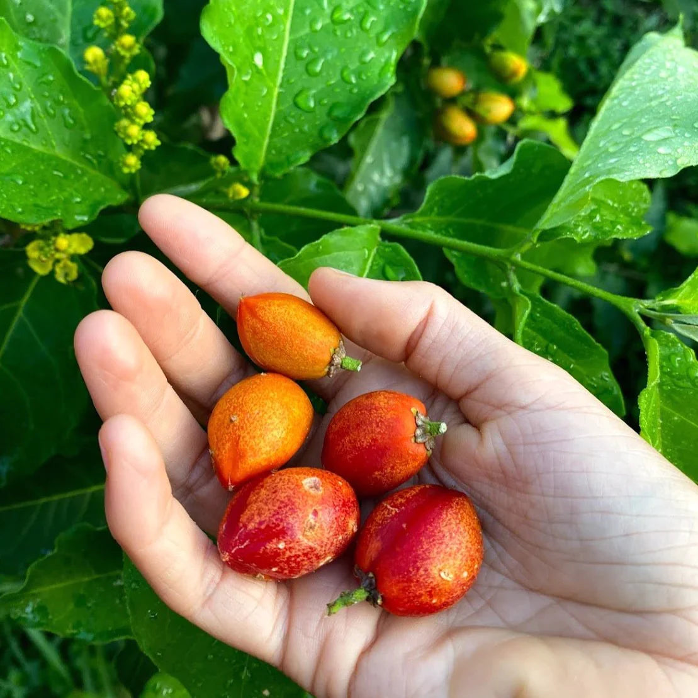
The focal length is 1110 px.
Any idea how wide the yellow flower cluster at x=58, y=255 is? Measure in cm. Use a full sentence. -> The true width of the yellow flower cluster at x=58, y=255 is 1.7 cm.
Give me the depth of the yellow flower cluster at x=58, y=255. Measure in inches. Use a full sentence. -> The range from the camera to the yellow flower cluster at x=58, y=255 is 10.9 in.
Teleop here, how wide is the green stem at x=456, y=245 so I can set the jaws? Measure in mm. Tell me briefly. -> Edge to edge, the green stem at x=456, y=245 spans 3 mm.
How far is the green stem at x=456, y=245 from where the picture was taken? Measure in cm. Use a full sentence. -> Seen from the camera, the green stem at x=456, y=245 lies at a depth of 28.3 cm.
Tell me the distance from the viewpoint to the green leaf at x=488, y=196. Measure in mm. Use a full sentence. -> The range from the camera to the green leaf at x=488, y=196 is 301 mm.
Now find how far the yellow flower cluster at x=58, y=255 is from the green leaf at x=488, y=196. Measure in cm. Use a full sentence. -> distance from the green leaf at x=488, y=196 to the yellow flower cluster at x=58, y=255 is roughly 11.5 cm
